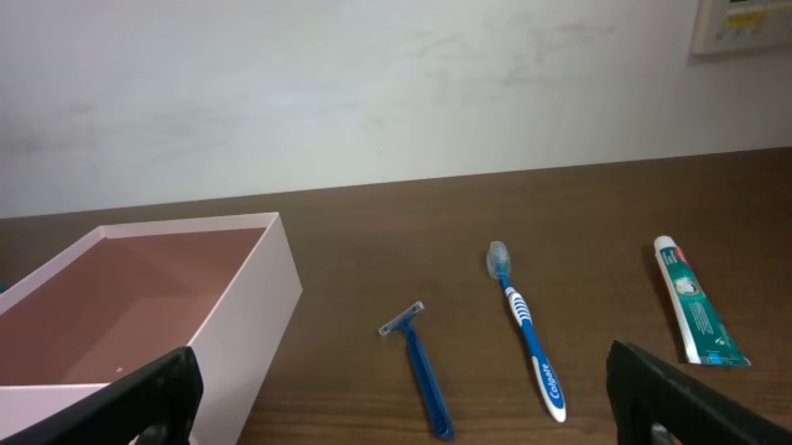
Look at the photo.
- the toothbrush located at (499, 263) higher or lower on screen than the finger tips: Higher
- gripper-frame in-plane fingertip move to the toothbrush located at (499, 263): Right by 101 mm, then down by 126 mm
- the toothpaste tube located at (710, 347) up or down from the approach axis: Down
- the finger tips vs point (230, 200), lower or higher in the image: Lower
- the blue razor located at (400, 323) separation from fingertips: 258 mm
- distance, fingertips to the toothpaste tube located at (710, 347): 290 mm
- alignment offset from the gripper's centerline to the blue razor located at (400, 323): Right by 5 mm, then down by 153 mm
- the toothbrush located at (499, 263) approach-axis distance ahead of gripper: 262 mm
